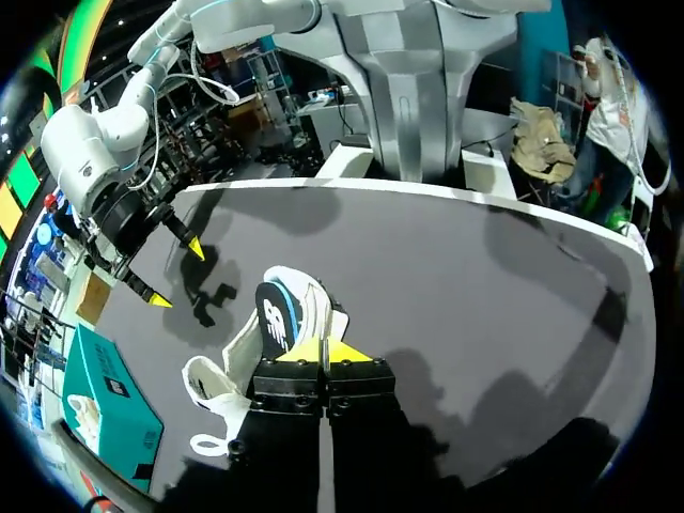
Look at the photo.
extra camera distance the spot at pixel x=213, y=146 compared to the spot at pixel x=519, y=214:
92 inches
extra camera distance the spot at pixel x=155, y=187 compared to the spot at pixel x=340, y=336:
58 inches
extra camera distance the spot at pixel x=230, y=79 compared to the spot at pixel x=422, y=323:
103 inches
